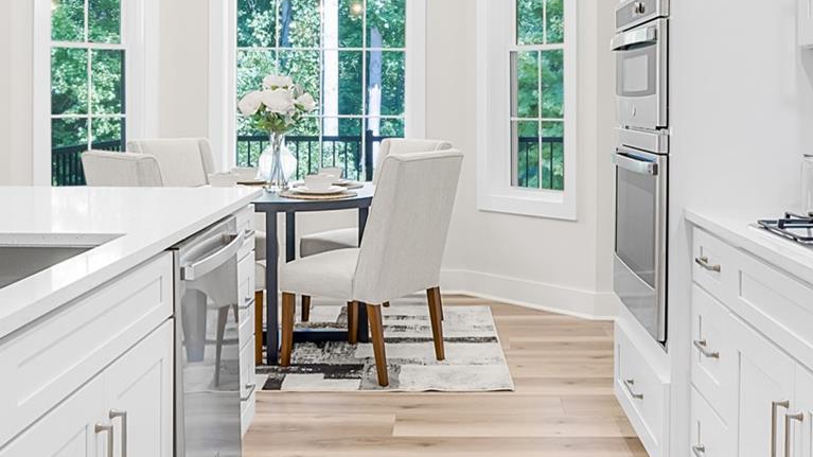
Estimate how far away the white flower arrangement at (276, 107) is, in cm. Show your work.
Edges: (252, 129), (300, 85)
Physical size ≈ 32.2 cm
Apparent size = √((300 - 252)² + (129 - 85)²) = 65 px
Focal length ≈ 1020 px
Distance from the camera = focal length × physical size / apparent size = 1020 × 32.2 / 65 = 505.3 cm
